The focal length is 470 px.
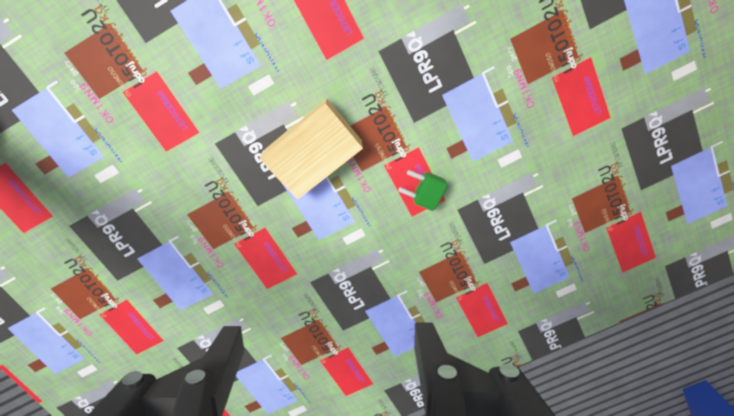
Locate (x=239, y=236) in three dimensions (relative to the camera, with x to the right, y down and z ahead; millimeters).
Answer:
(-129, 29, 473)

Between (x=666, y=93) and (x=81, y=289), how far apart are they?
24.06 inches

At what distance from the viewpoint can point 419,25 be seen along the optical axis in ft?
1.323

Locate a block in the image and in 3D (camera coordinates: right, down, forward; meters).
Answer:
(312, 149), at (-0.049, -0.052, 0.412)

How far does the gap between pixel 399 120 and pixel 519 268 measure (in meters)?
0.209

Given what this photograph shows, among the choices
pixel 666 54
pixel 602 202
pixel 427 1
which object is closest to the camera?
pixel 427 1

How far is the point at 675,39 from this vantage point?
0.417m

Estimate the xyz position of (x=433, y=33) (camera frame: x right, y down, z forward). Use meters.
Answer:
(0.058, -0.152, 0.406)

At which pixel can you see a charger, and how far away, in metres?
[427,190], 0.441 metres

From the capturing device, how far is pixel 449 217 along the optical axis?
0.475m

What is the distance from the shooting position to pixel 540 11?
40.3 centimetres

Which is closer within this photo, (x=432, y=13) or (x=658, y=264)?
(x=432, y=13)

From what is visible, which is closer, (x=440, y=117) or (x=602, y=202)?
(x=440, y=117)

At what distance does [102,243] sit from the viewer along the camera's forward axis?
470 mm

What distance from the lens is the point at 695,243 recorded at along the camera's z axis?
499mm

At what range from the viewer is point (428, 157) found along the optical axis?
0.449 m

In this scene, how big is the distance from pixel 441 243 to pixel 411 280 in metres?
0.053

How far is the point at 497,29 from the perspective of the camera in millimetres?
407

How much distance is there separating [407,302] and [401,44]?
0.881ft
